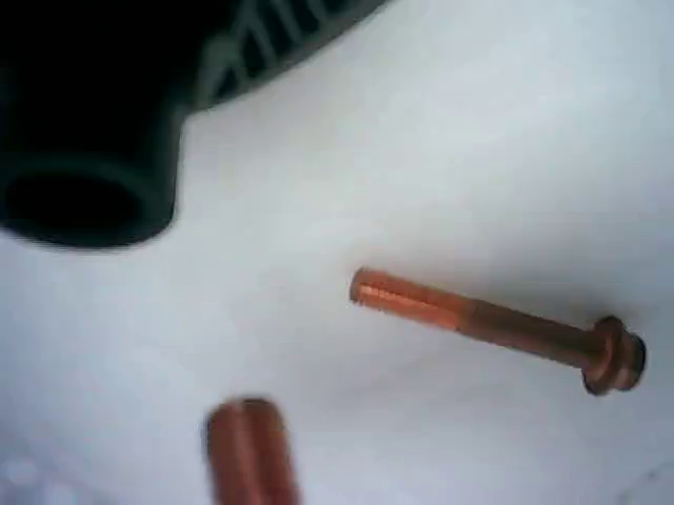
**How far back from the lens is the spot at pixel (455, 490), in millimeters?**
166 mm, roughly.

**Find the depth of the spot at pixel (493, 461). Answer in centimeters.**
It's about 16.1 cm away.

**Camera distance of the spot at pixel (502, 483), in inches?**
Looks like 6.4 in.

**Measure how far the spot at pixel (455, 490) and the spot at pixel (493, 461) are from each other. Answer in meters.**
0.018 m

